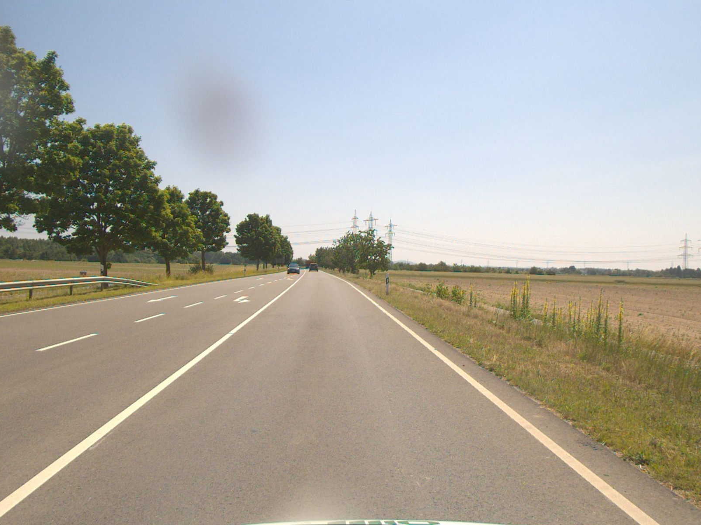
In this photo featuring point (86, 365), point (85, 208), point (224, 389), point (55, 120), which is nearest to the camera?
point (224, 389)

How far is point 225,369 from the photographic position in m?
10.0

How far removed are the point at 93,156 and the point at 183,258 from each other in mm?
15770

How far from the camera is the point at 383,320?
18802mm

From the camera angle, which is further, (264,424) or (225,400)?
(225,400)

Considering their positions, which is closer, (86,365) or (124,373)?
(124,373)

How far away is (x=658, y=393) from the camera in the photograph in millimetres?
8722

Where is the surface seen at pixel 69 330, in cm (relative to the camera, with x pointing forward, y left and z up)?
(1556, 620, -144)

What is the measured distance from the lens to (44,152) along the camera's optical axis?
27.9 meters

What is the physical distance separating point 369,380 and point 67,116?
2106 centimetres

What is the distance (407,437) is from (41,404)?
3974mm

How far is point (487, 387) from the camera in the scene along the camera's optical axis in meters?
8.73

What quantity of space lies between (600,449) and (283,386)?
158 inches

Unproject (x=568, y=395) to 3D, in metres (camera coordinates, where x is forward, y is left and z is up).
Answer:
(8.09, -2.49, -1.45)

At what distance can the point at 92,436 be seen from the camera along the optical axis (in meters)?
6.09

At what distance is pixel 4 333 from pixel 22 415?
911cm

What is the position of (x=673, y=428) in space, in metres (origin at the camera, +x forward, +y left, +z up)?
(6.61, -3.01, -1.47)

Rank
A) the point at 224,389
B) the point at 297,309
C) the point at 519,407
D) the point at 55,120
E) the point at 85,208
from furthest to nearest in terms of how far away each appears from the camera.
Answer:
the point at 85,208
the point at 55,120
the point at 297,309
the point at 224,389
the point at 519,407

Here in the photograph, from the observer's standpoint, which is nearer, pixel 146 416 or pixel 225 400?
pixel 146 416

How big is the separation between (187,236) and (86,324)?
38422 millimetres

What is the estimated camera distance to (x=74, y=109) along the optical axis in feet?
85.5

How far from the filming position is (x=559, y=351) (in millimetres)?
12567

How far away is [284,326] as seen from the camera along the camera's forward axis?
674 inches
